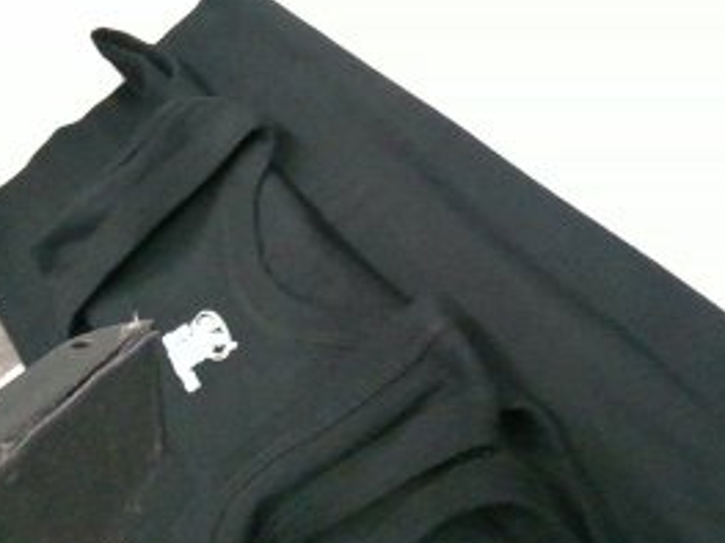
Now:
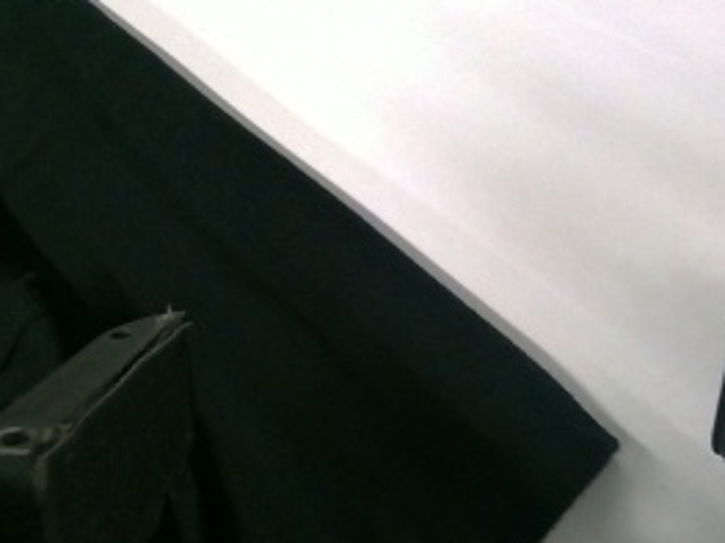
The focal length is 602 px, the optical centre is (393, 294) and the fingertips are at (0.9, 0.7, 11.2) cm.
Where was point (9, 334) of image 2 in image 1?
[425, 337]
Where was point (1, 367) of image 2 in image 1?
[416, 361]
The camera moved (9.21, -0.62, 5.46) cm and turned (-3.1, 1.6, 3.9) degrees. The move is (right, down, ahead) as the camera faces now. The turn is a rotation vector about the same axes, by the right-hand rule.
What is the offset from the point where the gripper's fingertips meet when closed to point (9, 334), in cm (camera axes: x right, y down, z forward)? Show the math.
In image 1: (425, 337)
Lens distortion: small
Without the rotation = (425, 337) rotated by (3.1, -1.6, -3.9) degrees = (410, 303)
Shift in x = 410 - 9 = 401 px
Pixels from centre = 410 - 393 = 17 px
Depth = (focal length * move right - pixels from centre * move ahead) / shift = (602 * 9.21 - 17 * 5.46) / 401 = (5544.42 - 92.82) / 401 = 5451.6 / 401 = 13.6 cm
Right of the camera = (x - centre x) * depth / focal length = (9 - 393) * 13.6 / 602 = -8.7 cm
Down from the camera = (y - centre y) * depth / focal length = (334 - 294) * 13.6 / 602 = 0.9 cm
Offset = (right, down, depth) - fingertips = (-8.7, 0.9, 13.6) - (0.9, 0.7, 11.2) = (-9.6, 0.2, 2.4) cm
Is that point where the fingertips would close? no
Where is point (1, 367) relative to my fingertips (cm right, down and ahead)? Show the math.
In image 1: (416, 361)
Lens distortion: small
Without the rotation = (416, 361) rotated by (3.1, -1.6, -3.9) degrees = (402, 327)
Shift in x = 402 - 1 = 401 px
Pixels from centre = 402 - 393 = 9 px
Depth = (focal length * move right - pixels from centre * move ahead) / shift = (602 * 9.21 - 9 * 5.46) / 401 = (5544.42 - 49.14) / 401 = 5495.28 / 401 = 13.7 cm
Right of the camera = (x - centre x) * depth / focal length = (1 - 393) * 13.7 / 602 = -8.9 cm
Down from the camera = (y - centre y) * depth / focal length = (367 - 294) * 13.7 / 602 = 1.7 cm
Offset = (right, down, depth) - fingertips = (-8.9, 1.7, 13.7) - (0.9, 0.7, 11.2) = (-9.8, 1.0, 2.5) cm
Is that point where the fingertips would close? no
